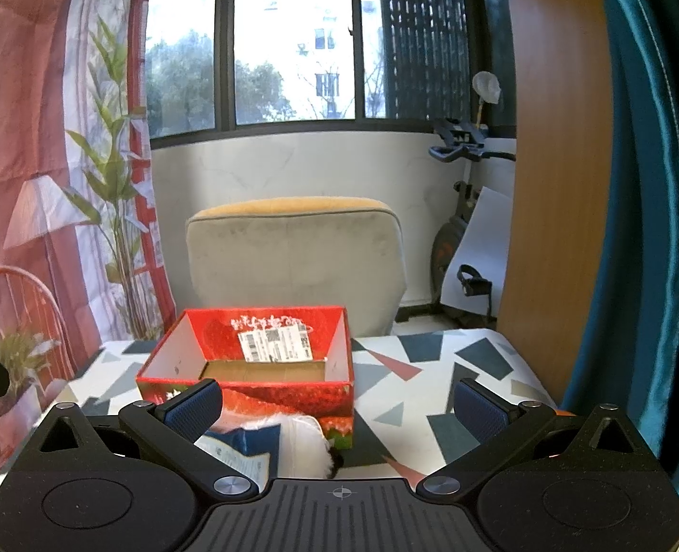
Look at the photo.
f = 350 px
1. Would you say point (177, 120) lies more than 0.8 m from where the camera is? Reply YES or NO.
YES.
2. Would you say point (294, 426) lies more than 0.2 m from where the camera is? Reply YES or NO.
YES.
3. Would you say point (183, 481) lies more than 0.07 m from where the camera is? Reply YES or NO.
NO.
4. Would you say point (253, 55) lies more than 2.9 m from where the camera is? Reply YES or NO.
NO.
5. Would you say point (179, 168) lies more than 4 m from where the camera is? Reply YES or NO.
NO.
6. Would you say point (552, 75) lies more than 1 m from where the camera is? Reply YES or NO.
NO.
